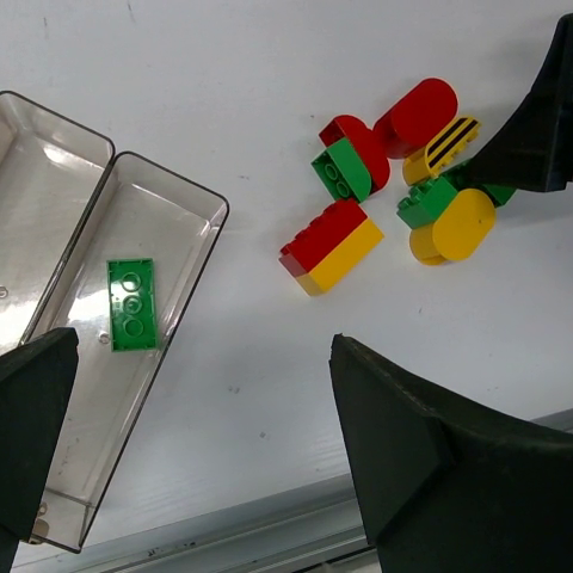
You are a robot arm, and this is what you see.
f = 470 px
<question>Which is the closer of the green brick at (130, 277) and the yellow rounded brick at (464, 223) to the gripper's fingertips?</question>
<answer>the green brick</answer>
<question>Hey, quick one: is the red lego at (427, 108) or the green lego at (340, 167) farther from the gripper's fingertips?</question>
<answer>the red lego</answer>
